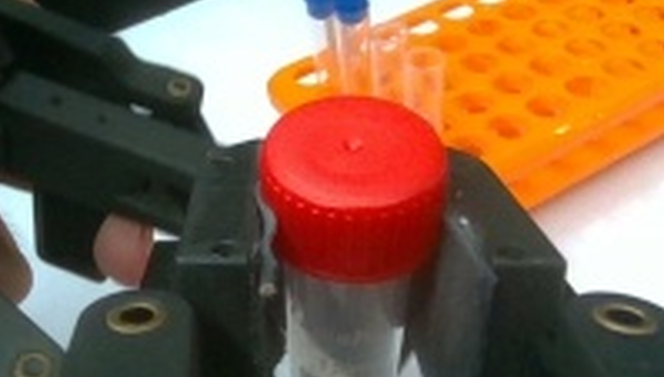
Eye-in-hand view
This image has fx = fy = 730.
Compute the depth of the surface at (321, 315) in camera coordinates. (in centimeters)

about 9.2 centimeters

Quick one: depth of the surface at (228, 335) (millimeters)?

about 75 millimeters

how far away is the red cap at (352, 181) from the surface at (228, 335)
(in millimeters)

about 23 millimeters

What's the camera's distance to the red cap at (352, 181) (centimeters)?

about 8.5 centimeters

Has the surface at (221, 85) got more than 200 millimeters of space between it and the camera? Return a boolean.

true

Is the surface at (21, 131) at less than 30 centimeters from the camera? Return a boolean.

true

